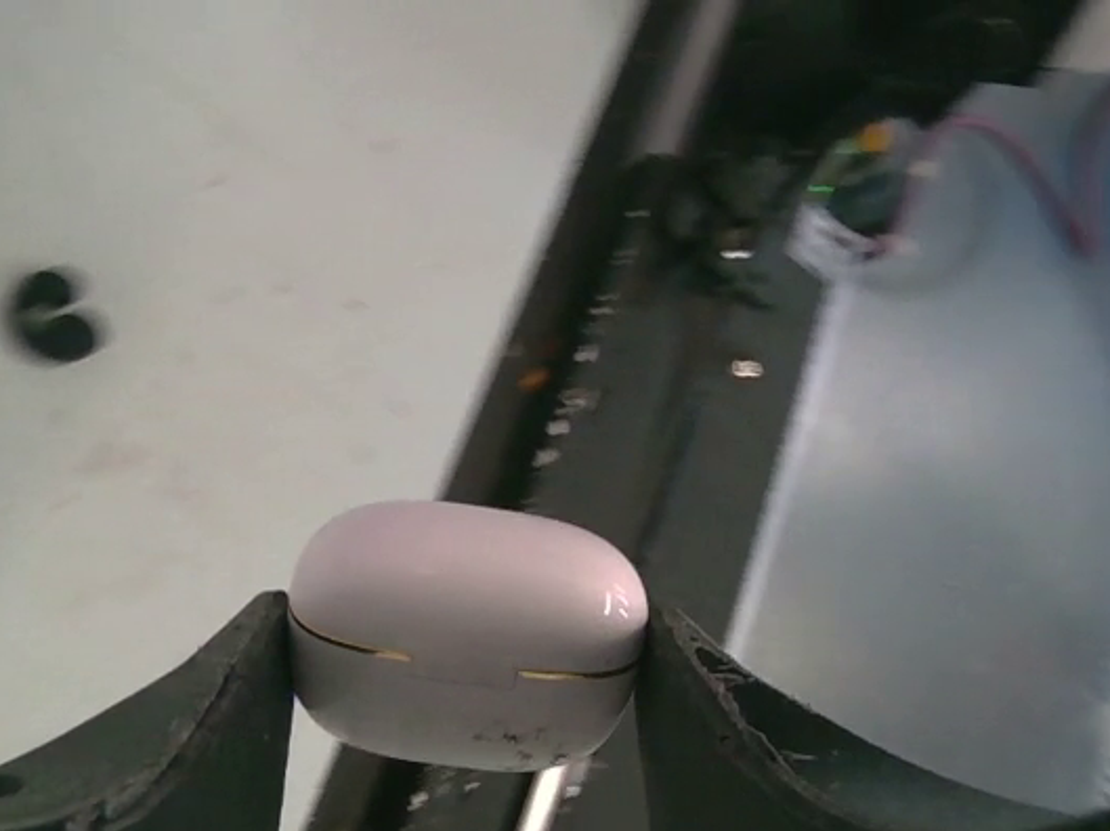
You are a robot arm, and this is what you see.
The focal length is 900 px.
Prompt: How broad is the white earbud at (466, 607) in centimetres? Format: JSON
Response: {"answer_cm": 4.9}

Prompt: the depth at the white earbud at (466, 607) in centimetres? Format: JSON
Response: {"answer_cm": 12.3}

